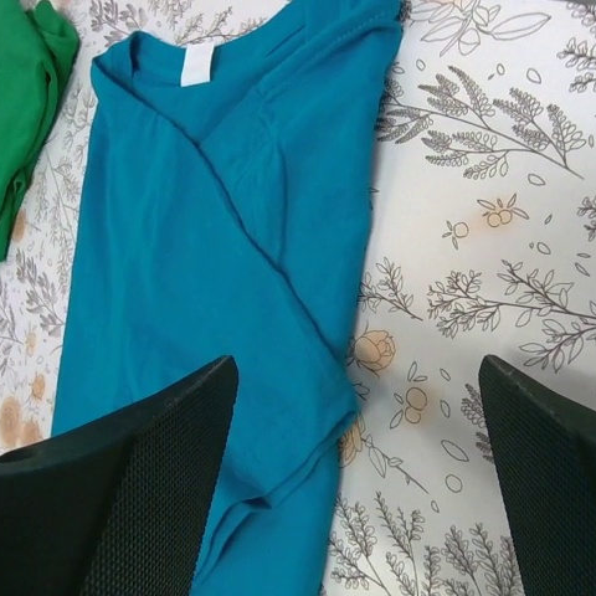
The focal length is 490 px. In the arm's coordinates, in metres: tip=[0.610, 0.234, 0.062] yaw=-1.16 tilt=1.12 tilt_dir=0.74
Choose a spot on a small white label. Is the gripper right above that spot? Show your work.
Small white label: at (196, 65)
Where the gripper would land: (419, 368)
Offset right in the image ≈ -0.127 m
Offset up in the image ≈ 0.167 m
Image right, in the arm's axes = (cos(yaw), sin(yaw)) = (cos(-1.16), sin(-1.16)) = (0.399, -0.917)
Image up, in the arm's axes = (-sin(yaw), cos(yaw)) = (0.917, 0.399)
Move = offset right · image right + offset up · image up = -0.127 · (0.399, -0.917) + 0.167 · (0.917, 0.399) = (0.102, 0.183) m
New position = tip + move = (0.610, 0.234) + (0.102, 0.183) = (0.712, 0.417) m
Length of the move = √(0.102² + 0.183²) = 0.210 m
Lined up (within 0.02 m)? 0.210 ≥ 0.02, so no
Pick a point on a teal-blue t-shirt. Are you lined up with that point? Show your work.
Teal-blue t-shirt: at (221, 236)
Where the gripper would land: (419, 368)
Offset right in the image ≈ -0.101 m
Offset up in the image ≈ 0.065 m
Image right, in the arm's axes = (cos(yaw), sin(yaw)) = (cos(-1.16), sin(-1.16)) = (0.399, -0.917)
Image up, in the arm's axes = (-sin(yaw), cos(yaw)) = (0.917, 0.399)
Move = offset right · image right + offset up · image up = -0.101 · (0.399, -0.917) + 0.065 · (0.917, 0.399) = (0.019, 0.119) m
New position = tip + move = (0.610, 0.234) + (0.019, 0.119) = (0.629, 0.353) m
Length of the move = √(0.019² + 0.119²) = 0.121 m
Lined up (within 0.02 m)? 0.121 ≥ 0.02, so no
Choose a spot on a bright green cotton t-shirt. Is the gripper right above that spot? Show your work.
Bright green cotton t-shirt: at (20, 52)
Where the gripper would land: (419, 368)
Offset right in the image ≈ -0.318 m
Offset up in the image ≈ 0.240 m
Image right, in the arm's axes = (cos(yaw), sin(yaw)) = (cos(-1.16), sin(-1.16)) = (0.399, -0.917)
Image up, in the arm's axes = (-sin(yaw), cos(yaw)) = (0.917, 0.399)
Move = offset right · image right + offset up · image up = -0.318 · (0.399, -0.917) + 0.240 · (0.917, 0.399) = (0.093, 0.387) m
New position = tip + move = (0.610, 0.234) + (0.093, 0.387) = (0.703, 0.621) m
Length of the move = √(0.093² + 0.387²) = 0.398 m
Lined up (within 0.02 m)? 0.398 ≥ 0.02, so no
